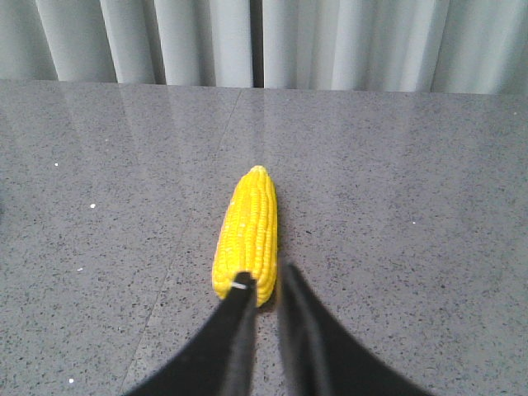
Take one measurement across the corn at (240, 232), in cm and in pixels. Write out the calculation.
Actual size: about 4.8 cm
Endpoints: (221, 229), (277, 238)
Size in pixels = sqrt((277 - 221)^2 + (238 - 229)^2) = 57 px
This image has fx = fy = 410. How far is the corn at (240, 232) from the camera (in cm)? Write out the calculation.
Distance = focal length * actual size / size in pixels = 410 * 4.8 / 57 = 34.5 cm
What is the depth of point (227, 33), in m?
0.660
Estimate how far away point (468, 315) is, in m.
0.318
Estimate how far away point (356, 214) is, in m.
0.417
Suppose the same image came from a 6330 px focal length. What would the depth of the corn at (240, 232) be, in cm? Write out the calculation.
Distance = focal length * actual size / size in pixels = 6330 * 4.8 / 57 = 533.1 cm
